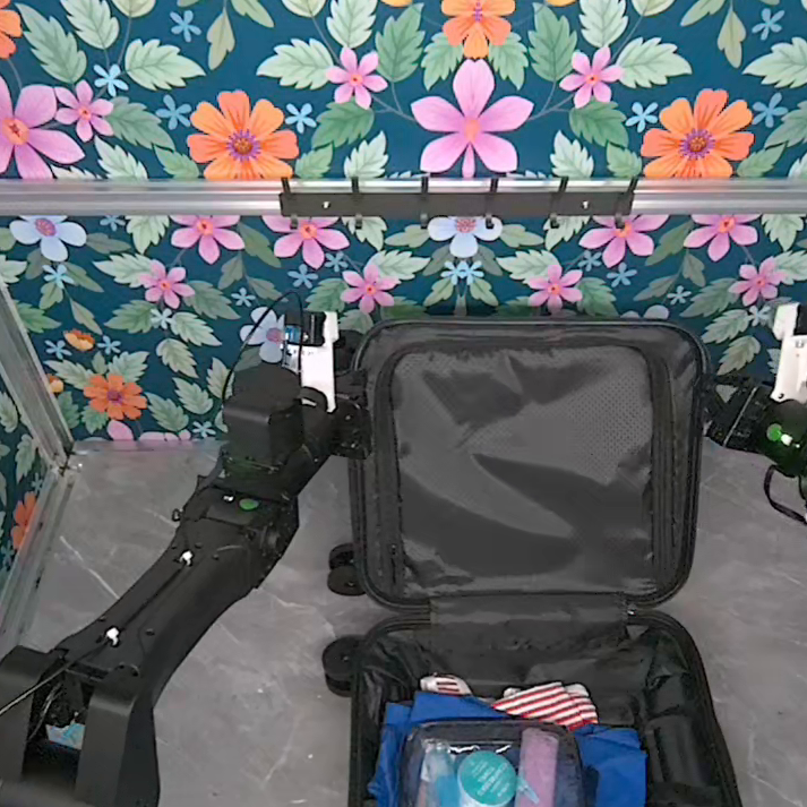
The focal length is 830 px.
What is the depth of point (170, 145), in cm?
91.4
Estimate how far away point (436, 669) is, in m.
0.96
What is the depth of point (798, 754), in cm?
92.8
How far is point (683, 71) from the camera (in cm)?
85.6
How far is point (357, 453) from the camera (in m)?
0.80
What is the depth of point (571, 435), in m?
0.90
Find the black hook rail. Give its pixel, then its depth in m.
(353, 202), 0.931 m
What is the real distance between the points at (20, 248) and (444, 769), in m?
0.79
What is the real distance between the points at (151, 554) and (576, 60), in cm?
77.4
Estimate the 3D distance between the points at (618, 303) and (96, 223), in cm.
65.5
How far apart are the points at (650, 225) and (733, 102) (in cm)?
15.7
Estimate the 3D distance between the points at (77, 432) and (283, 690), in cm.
55.3
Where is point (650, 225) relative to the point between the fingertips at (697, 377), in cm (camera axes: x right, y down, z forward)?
-0.7, -20.8, 14.6
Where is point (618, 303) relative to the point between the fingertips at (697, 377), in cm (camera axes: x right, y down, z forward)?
-2.3, -13.7, 23.5
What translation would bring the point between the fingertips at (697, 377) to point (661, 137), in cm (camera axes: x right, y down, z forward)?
-1.9, -27.4, 6.1
